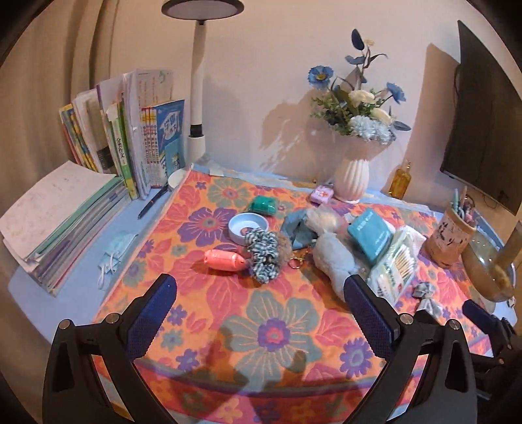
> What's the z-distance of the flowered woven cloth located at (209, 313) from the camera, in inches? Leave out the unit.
8.8
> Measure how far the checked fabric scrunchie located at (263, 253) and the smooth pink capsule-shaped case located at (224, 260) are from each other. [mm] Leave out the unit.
51
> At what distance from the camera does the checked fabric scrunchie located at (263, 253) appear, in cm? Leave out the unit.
24.8
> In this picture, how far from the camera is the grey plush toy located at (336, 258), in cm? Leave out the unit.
25.6
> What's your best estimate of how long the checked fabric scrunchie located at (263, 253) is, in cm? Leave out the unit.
7.2
